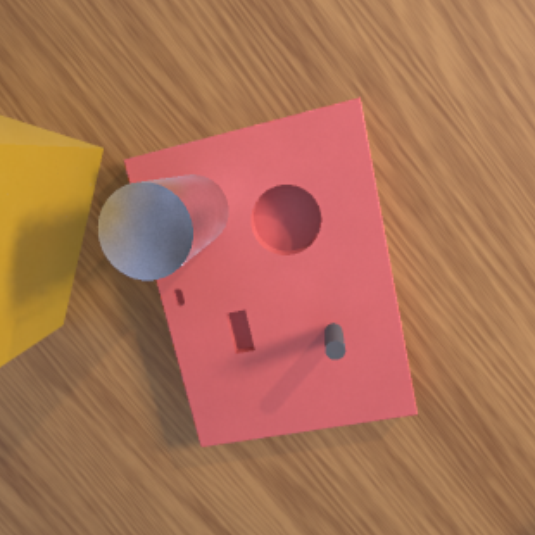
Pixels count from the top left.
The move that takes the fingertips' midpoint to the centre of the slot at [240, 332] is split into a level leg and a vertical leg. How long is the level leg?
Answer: 3cm
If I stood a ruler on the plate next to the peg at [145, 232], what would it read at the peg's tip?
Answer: 7cm
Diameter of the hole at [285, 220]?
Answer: 3cm
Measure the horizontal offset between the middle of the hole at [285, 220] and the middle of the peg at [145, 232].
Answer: 4cm
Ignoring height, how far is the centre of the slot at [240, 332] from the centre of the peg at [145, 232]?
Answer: 5cm
